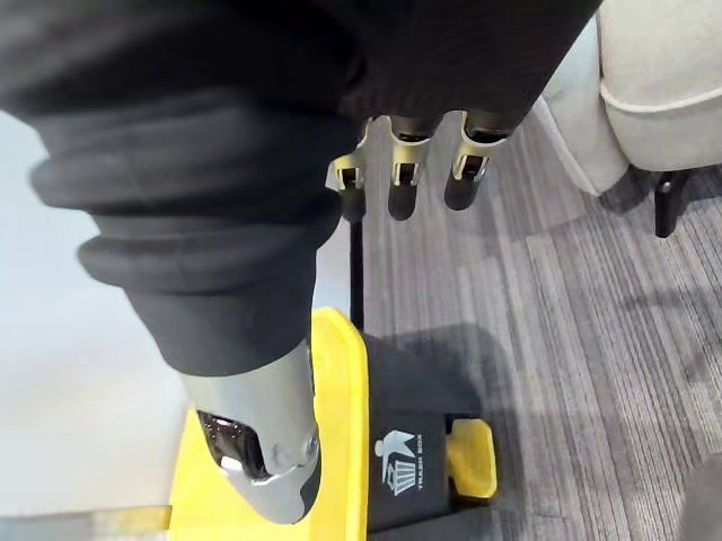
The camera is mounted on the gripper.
Is point (615, 285) nearer the camera than point (363, 97), or is it the reverse? point (363, 97)
Checking: how far is point (536, 470) from my camera right now? approximately 54.7cm
I'd like the distance from the camera to point (587, 391). approximately 54.7cm
camera to point (360, 198) longer than camera to point (87, 517)? (yes/no) no
how far apart point (587, 391) and point (536, 470) approximately 15.1cm
Point (447, 74) — depth? approximately 6.5cm
Work out how far point (615, 285) is from point (360, 198). approximately 60.2cm
